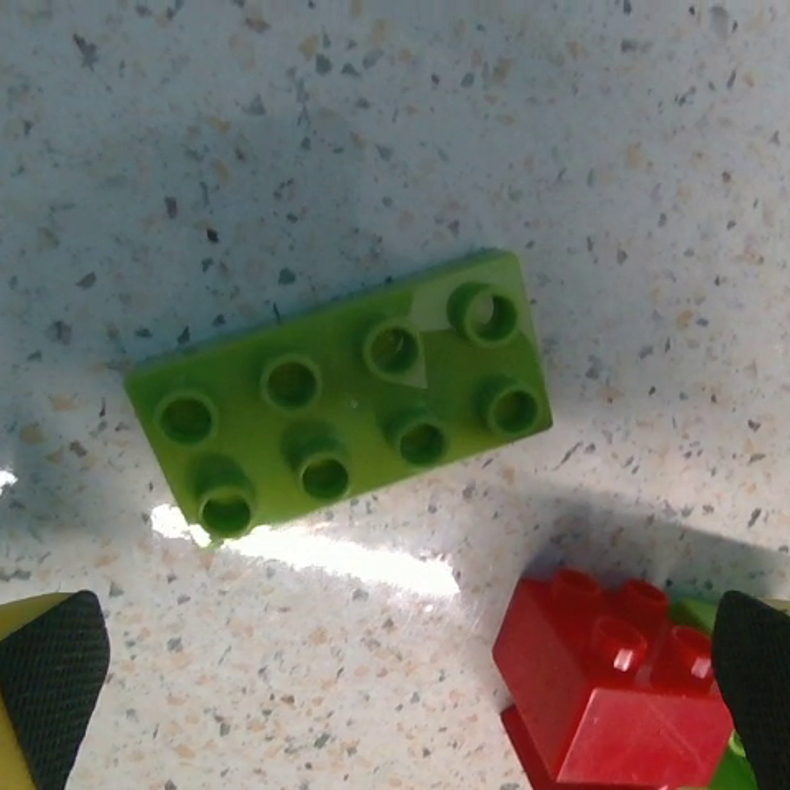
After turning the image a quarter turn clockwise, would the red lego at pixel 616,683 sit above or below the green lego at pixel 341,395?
Below.

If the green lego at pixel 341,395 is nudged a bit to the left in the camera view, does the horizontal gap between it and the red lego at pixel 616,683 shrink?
No.

